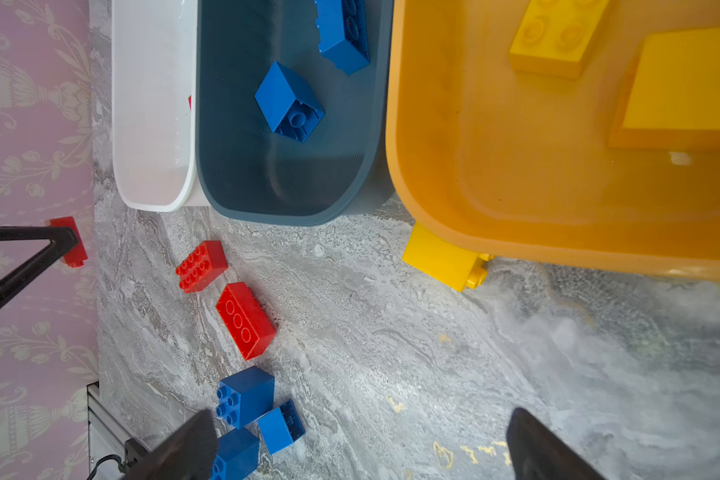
Q: If I poke the yellow brick seen at column 560, row 24 on its left side, will it slide toward the centre of the photo?
A: no
Q: Gripper shoves the yellow brick seen at column 560, row 24 sideways, camera view: which way does it go, right or left?
A: right
